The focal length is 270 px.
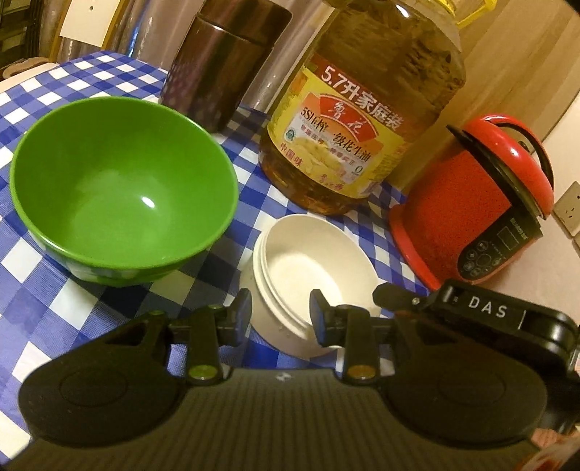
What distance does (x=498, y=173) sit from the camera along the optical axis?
25.7 centimetres

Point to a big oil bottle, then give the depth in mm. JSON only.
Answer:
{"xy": [363, 120], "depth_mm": 246}

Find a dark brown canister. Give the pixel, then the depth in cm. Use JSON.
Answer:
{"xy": [221, 65], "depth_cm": 27.8}

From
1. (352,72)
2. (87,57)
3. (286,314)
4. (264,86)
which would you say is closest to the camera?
(286,314)

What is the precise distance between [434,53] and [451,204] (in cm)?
20.5

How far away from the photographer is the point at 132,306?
161mm

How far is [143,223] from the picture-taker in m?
0.195

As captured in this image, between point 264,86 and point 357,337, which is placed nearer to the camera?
point 357,337

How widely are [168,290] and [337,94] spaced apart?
0.234 m

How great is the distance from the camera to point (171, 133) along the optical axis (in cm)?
19.4

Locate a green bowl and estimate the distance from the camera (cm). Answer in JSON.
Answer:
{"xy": [120, 188], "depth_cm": 19.3}

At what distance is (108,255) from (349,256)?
0.208 meters

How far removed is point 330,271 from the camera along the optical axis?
10.34 inches

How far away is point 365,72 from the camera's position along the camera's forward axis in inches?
8.65

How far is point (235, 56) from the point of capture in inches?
10.65

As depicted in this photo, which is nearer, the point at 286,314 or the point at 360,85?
the point at 286,314

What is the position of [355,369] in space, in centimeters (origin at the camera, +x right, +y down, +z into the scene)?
(1.9, 3.6, 6.1)

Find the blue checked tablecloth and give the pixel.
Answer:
(33,304)

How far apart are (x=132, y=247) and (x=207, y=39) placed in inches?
9.79

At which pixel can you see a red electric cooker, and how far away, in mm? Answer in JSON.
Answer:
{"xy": [482, 203], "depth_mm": 280}

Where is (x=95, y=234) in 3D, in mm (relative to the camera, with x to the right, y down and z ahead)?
(-140, 4, 167)

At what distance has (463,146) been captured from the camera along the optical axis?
303mm
